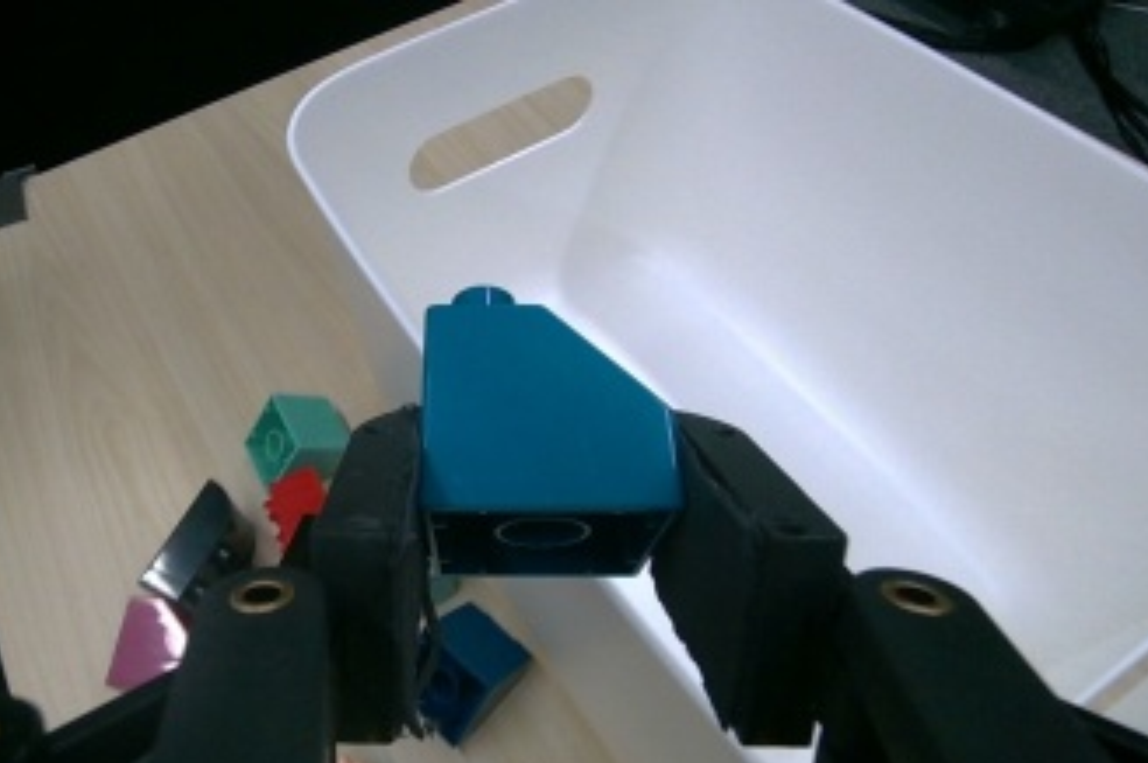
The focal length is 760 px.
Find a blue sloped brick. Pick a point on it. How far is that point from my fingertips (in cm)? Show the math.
Where the fingertips would meet: at (534, 463), depth ≈ 11.2 cm
Blue sloped brick: at (540, 439), depth ≈ 9.2 cm
Forward = object depth - fingertip depth = 9.2 - 11.2 = -2.0 cm
Right of the fingertips ≈ -0.1 cm
Down from the fingertips ≈ -0.4 cm
Straight-line distance = √(forward² + right² + down²) = √((-2.0)² + (-0.1)² + (-0.4)²) = 2.0 cm
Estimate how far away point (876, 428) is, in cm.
31.1
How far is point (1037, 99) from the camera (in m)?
1.409
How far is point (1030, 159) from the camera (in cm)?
21.6
